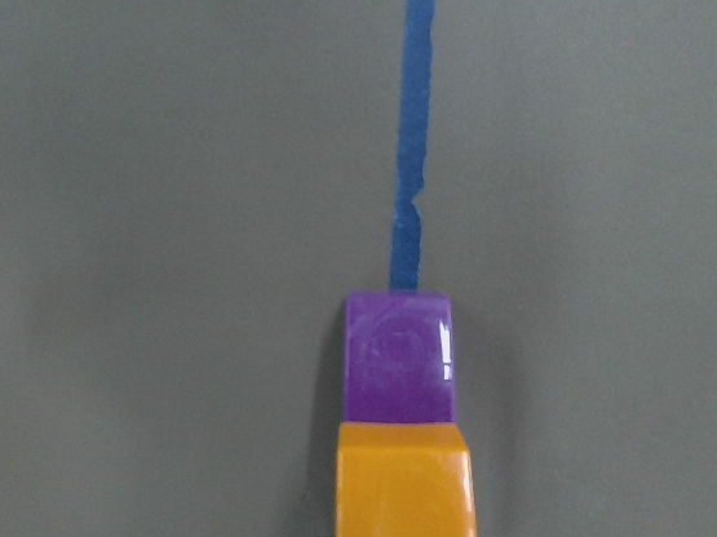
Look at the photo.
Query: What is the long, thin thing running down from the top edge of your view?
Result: It is a strip of blue tape.
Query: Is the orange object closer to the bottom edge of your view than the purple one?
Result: Yes
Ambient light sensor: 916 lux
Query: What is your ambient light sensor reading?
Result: 916 lux
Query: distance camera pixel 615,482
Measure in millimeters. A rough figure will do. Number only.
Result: 197
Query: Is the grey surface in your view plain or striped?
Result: Plain
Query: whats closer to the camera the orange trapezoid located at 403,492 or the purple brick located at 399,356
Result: orange trapezoid
